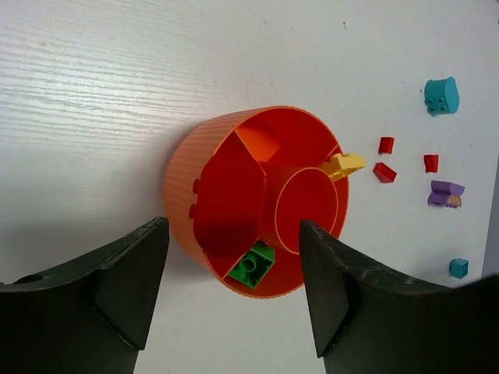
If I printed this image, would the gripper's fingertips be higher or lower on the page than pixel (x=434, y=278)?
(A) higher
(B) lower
A
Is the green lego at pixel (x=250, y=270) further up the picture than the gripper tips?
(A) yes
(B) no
B
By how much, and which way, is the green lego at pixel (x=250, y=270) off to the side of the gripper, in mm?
Right by 11 millimeters
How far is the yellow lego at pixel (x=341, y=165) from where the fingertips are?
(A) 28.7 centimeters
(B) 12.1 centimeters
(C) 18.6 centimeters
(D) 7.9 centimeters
B
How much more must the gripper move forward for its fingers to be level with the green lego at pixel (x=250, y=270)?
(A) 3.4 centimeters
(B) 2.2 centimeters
B
